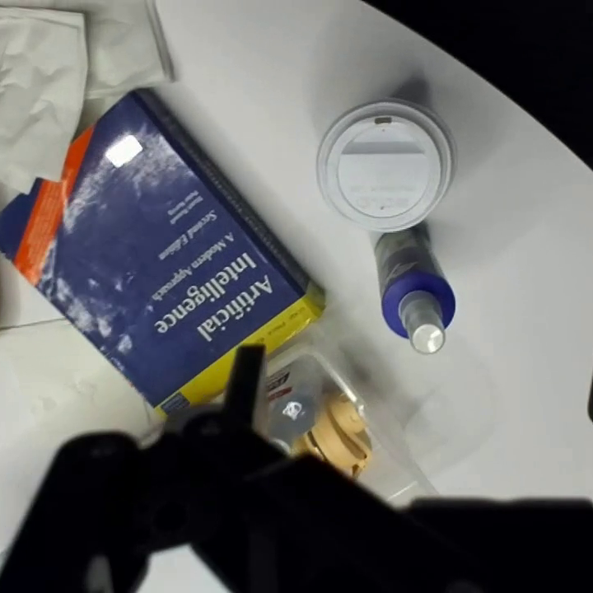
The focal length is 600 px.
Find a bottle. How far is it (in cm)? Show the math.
Location: (413, 285)
Edges: (382, 300), (448, 283)
Apparent span = √((448 − 382)² + (300 − 283)²) = 68 px
True span ≈ 4.6 cm
Depth = focal length × true span ÷ apparent span = 600 × 4.6 ÷ 68 = 40.6 cm
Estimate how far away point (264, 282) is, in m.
0.512
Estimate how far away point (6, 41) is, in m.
0.487
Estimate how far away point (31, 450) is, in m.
0.648
